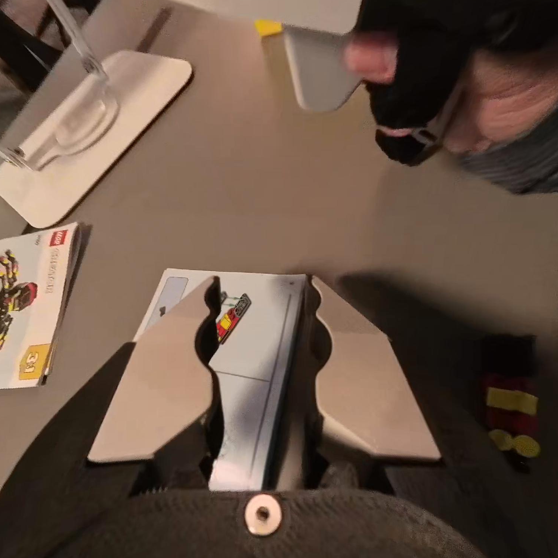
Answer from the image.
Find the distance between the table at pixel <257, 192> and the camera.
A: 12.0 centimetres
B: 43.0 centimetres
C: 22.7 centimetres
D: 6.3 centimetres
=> C
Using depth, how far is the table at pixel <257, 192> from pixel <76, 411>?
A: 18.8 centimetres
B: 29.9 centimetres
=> A
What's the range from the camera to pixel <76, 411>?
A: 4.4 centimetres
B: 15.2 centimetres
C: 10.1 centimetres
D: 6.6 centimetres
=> D
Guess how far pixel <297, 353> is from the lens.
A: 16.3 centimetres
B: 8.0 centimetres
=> A
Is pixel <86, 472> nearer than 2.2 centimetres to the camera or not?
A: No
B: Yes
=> A
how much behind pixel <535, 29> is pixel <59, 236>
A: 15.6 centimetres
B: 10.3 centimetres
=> A
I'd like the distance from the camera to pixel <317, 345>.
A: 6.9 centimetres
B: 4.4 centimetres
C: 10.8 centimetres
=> C
